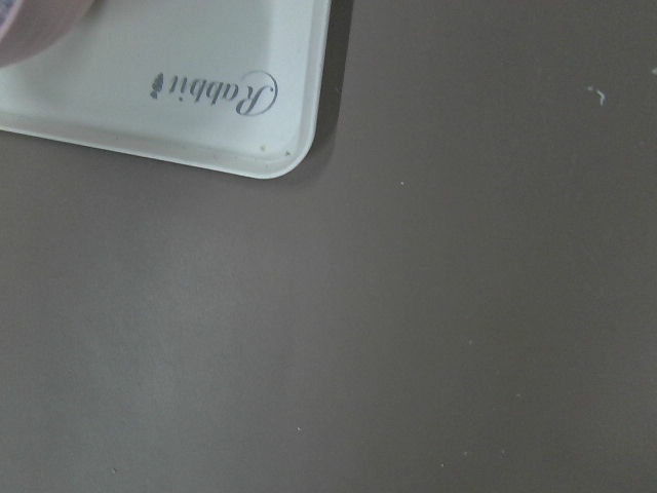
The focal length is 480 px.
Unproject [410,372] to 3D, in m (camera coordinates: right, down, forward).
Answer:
(0.055, 0.083, 0.322)

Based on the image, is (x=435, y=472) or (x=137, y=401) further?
(x=137, y=401)

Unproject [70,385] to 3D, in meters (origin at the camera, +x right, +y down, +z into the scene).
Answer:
(-0.227, 0.120, 0.418)

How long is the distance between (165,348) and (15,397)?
0.617 ft

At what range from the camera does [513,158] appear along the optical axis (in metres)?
0.26

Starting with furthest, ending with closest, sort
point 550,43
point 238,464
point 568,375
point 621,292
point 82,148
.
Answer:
1. point 238,464
2. point 82,148
3. point 568,375
4. point 621,292
5. point 550,43

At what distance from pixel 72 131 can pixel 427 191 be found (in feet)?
0.80

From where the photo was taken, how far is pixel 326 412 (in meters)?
0.35

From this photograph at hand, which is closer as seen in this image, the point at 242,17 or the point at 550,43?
the point at 550,43

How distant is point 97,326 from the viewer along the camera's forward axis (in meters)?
0.39

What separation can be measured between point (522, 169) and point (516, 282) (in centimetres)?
6.7

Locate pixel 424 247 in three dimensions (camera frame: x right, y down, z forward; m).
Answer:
(0.059, -0.001, 0.293)

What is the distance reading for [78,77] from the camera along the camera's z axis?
1.042ft

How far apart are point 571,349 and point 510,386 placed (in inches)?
1.74

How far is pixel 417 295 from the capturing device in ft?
1.00

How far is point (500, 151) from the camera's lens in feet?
0.87

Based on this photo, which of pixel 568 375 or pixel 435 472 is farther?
pixel 435 472

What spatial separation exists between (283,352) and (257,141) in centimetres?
15.1

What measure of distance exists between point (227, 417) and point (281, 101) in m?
0.25

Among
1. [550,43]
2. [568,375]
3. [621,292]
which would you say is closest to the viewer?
[550,43]

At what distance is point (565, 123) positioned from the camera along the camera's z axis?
9.93 inches

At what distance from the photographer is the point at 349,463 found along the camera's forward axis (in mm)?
360

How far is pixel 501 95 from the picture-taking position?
256mm
